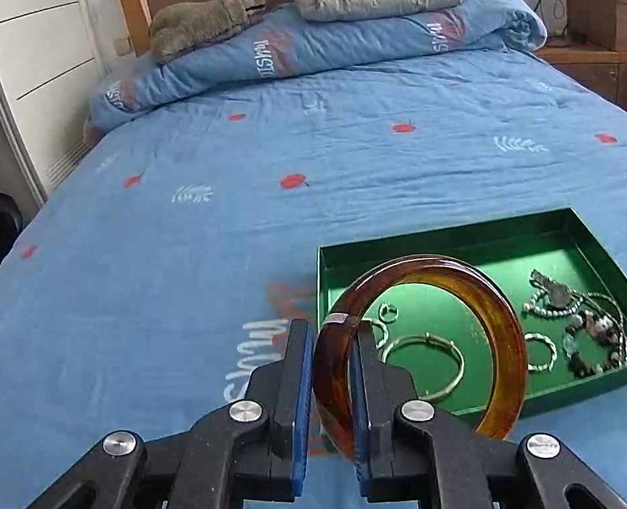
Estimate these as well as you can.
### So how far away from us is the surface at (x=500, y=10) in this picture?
1044 mm.

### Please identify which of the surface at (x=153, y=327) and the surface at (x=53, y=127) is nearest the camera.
The surface at (x=153, y=327).

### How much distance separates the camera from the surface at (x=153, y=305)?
468 mm.

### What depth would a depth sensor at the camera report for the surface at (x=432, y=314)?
374 mm.

